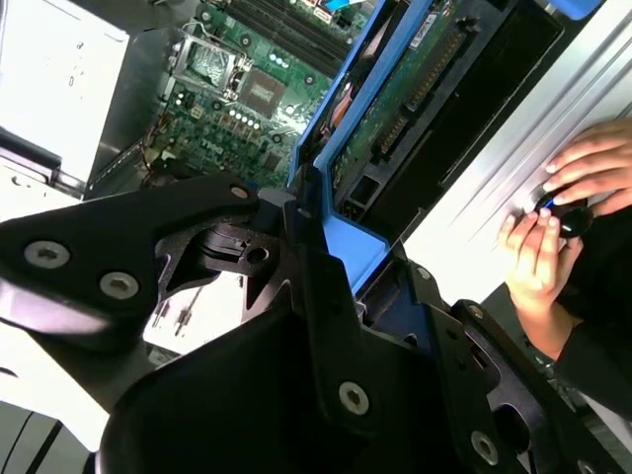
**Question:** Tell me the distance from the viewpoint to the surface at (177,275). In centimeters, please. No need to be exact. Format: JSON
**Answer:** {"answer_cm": 10}

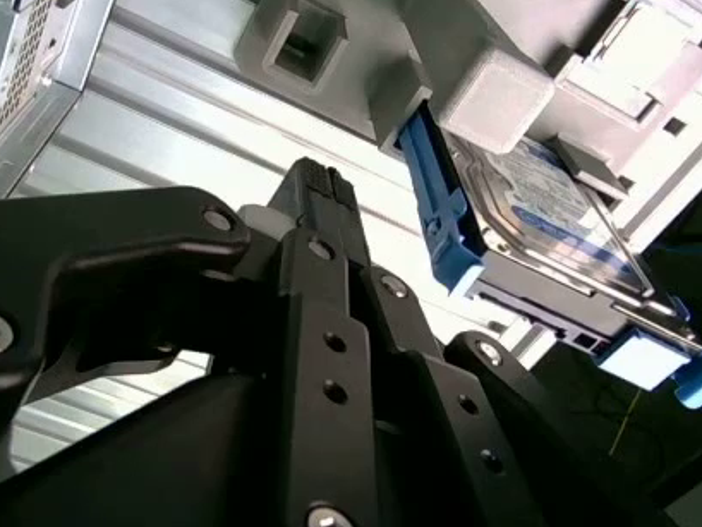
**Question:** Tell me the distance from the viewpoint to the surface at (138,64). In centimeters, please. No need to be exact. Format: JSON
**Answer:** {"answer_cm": 34}

